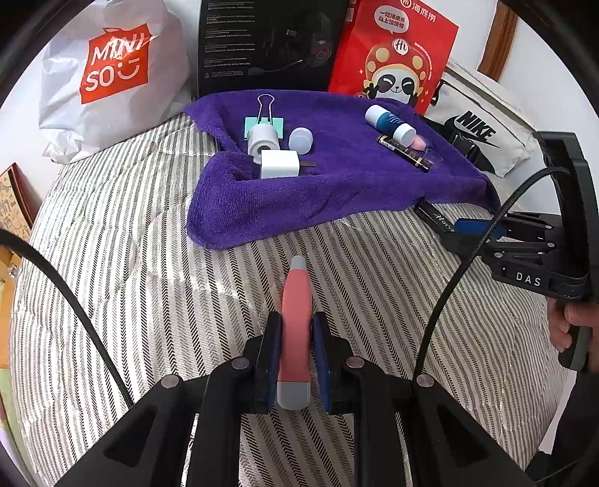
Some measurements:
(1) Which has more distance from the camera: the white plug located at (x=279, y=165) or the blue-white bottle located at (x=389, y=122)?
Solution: The blue-white bottle
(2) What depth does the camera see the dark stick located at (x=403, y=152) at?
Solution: 24.7cm
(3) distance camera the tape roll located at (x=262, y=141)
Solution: 17.5cm
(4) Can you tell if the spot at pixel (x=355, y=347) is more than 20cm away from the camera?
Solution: Nope
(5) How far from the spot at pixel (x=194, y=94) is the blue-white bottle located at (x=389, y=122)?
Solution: 28.4cm
